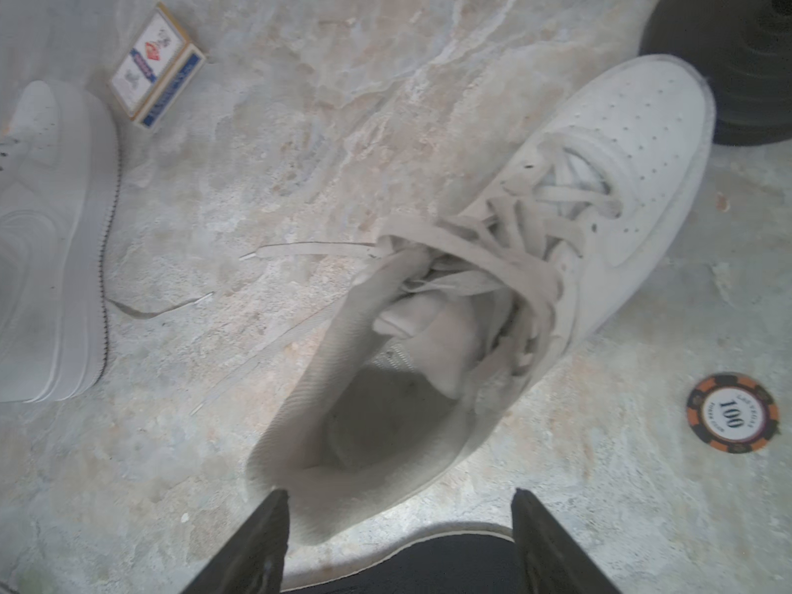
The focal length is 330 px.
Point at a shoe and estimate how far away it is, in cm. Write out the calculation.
Pixel: (25, 203)
Endpoints: (28, 85), (28, 401)
Apparent size = 401 - 85 = 316 px
True size: about 26.5 cm
Distance = focal length * true size / apparent size = 330 * 26.5 / 316 = 27.7 cm
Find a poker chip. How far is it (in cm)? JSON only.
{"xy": [732, 409], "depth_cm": 18.5}
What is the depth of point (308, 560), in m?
0.254
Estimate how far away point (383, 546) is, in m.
0.238
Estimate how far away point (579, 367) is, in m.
0.209
